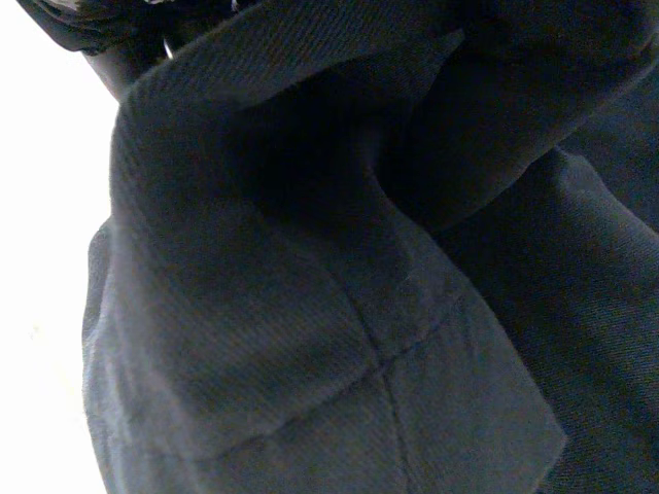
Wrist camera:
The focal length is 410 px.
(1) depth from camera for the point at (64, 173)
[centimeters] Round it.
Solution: ~62 centimeters
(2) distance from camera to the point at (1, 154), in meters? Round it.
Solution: ~0.60 meters
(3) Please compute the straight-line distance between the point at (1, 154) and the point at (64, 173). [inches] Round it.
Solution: ~3 inches
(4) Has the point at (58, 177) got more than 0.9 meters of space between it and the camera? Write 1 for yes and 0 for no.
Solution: 0
